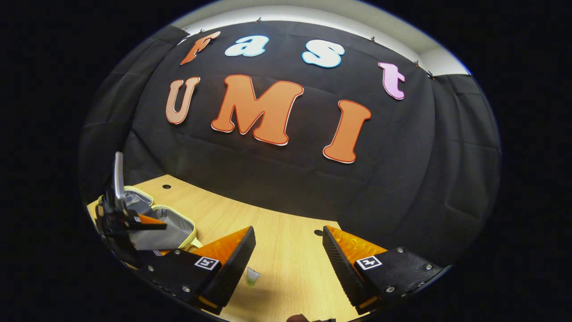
Need depth of the suitcase at column 180, row 228 from the camera.
13.6 in.

What's the spatial distance between the surface at column 189, row 190 and the suitcase at column 180, row 228?
13.5 in.

What's nearer the camera in this picture, the surface at column 242, row 203 or the surface at column 286, row 253?
The surface at column 286, row 253.

What distance separates the surface at column 317, row 250 from the camera?
18.1 in.

Camera distance of the surface at column 334, row 173?
23.7 in.

